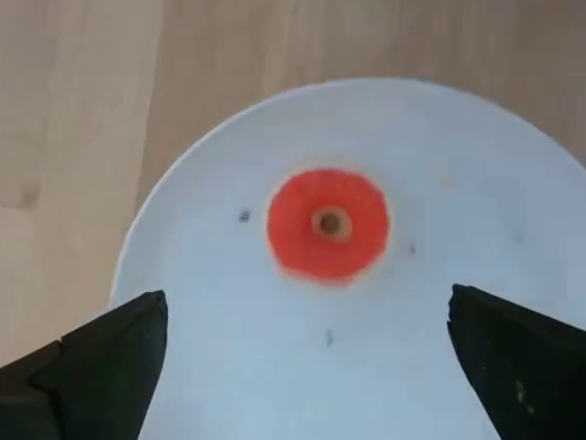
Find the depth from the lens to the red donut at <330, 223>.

approximately 6.2 in

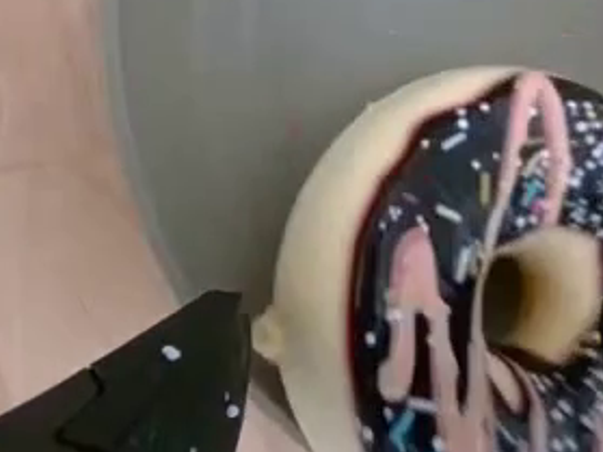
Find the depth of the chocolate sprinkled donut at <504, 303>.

approximately 4.9 in

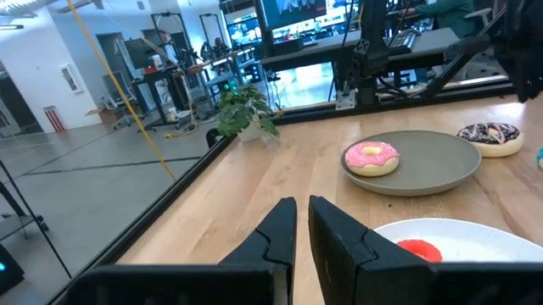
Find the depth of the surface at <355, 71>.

approximately 27.3 in

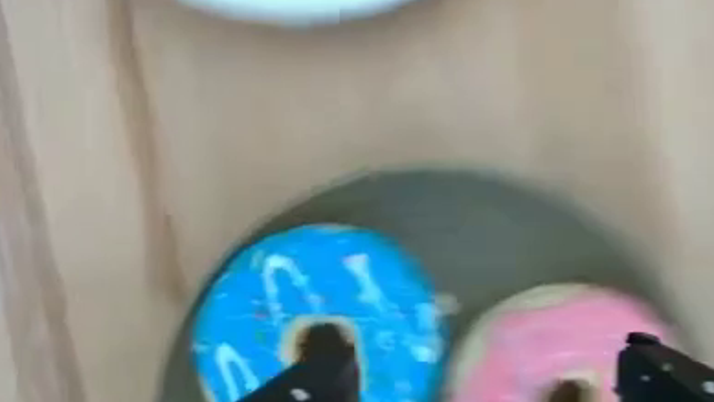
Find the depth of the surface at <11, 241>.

approximately 9.0 in

